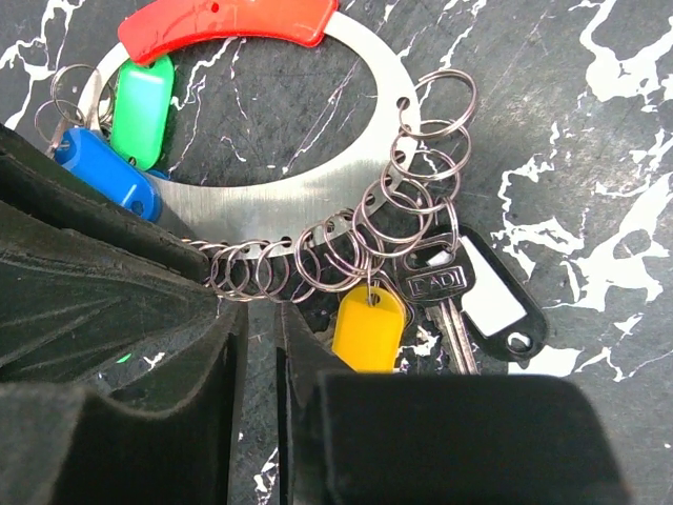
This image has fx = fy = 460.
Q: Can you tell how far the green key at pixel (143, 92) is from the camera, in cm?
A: around 17.3 cm
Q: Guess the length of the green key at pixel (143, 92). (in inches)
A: around 1.4 in
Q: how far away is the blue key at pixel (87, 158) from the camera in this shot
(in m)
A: around 0.173 m
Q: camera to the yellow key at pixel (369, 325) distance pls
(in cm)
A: around 15.2 cm
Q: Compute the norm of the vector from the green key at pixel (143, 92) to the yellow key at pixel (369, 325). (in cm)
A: around 12.0 cm
